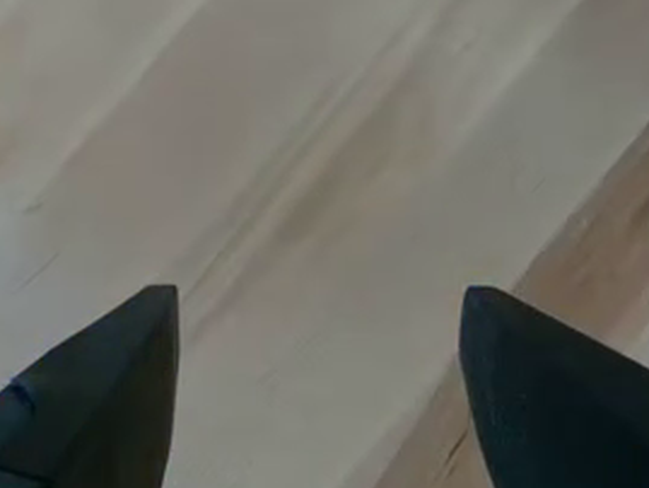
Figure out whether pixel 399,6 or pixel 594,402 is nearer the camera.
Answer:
Pixel 594,402.
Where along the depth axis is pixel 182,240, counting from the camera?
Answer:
24.9 cm.
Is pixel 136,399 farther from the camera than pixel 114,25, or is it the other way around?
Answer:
Pixel 114,25.
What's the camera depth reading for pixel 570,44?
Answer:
26.1 cm.
